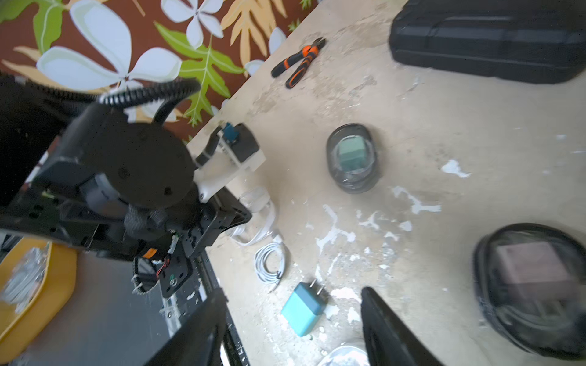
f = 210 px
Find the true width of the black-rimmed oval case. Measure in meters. 0.074
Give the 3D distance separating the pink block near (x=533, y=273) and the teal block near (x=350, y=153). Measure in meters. 0.219
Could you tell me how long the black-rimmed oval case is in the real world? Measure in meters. 0.108
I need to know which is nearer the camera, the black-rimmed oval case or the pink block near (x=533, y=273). pink block
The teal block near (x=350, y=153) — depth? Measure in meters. 0.319
